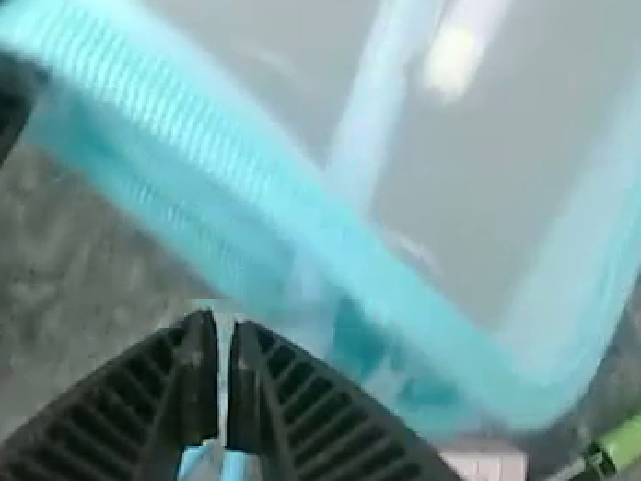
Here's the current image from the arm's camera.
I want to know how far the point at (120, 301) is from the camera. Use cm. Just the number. 23
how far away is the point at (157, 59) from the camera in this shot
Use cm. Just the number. 14
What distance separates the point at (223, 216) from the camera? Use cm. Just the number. 16
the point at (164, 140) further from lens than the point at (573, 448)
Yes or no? no
